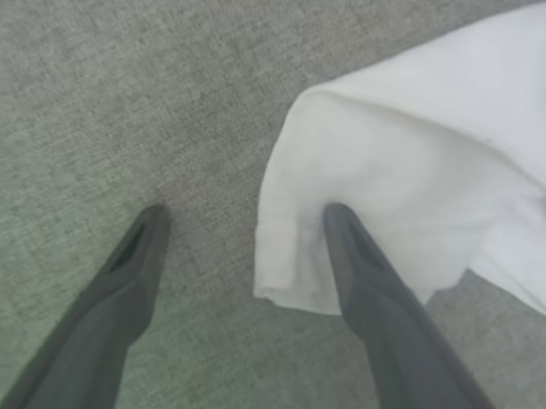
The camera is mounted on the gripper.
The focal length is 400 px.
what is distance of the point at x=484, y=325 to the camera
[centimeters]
10.4 centimeters
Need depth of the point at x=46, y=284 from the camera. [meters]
0.096 meters
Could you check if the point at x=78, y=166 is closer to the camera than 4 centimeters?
no
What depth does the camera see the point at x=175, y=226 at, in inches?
3.8 inches
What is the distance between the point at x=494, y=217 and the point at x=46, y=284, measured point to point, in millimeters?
114 millimeters
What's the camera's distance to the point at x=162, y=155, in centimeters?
9.7 centimeters
